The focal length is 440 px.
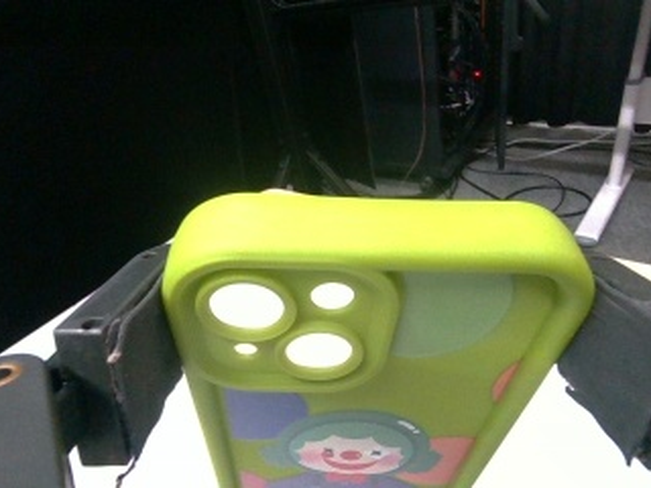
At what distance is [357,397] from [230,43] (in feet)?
4.943

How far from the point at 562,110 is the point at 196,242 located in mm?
2301

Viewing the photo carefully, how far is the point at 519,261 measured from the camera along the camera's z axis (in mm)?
69

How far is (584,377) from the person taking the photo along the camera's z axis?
82 mm

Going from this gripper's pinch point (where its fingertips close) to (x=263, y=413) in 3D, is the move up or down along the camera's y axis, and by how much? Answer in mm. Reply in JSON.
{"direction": "down", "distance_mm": 30}

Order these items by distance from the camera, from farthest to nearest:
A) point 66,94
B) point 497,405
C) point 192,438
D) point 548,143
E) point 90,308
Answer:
point 548,143, point 66,94, point 192,438, point 497,405, point 90,308

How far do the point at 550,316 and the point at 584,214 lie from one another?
1.687 metres

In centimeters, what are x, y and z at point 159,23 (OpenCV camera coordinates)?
(-45.2, -60.2, 119.2)

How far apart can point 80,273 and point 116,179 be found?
26.4 cm

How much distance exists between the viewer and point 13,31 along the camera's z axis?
0.908 metres

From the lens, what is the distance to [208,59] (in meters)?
1.353

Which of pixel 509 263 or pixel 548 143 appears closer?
pixel 509 263

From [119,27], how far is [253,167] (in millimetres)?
644

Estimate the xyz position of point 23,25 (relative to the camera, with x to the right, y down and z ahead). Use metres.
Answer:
(-0.641, -0.465, 0.923)

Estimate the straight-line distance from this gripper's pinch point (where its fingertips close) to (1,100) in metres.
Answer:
1.101

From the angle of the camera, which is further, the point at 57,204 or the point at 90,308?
the point at 57,204

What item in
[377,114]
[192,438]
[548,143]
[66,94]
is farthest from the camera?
[548,143]

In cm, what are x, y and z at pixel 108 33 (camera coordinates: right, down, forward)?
(-53.7, -52.2, 108.1)

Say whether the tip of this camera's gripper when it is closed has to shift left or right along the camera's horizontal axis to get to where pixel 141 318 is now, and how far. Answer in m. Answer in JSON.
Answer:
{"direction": "left", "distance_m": 0.037}

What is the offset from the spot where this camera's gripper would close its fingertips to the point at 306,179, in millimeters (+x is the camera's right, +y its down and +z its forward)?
(-82, -254, 1594)

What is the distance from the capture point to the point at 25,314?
3.416ft

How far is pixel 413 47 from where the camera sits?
4.552 feet

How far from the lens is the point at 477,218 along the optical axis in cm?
7.4

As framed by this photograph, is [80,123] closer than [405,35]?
Yes

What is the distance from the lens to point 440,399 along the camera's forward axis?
93 millimetres

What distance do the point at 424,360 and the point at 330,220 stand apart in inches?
1.36

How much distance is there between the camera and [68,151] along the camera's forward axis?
3.456 feet
